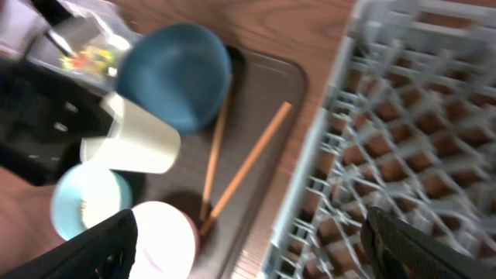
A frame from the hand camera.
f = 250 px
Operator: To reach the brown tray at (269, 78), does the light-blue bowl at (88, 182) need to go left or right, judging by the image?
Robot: Right
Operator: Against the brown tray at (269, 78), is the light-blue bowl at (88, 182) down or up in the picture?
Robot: Down
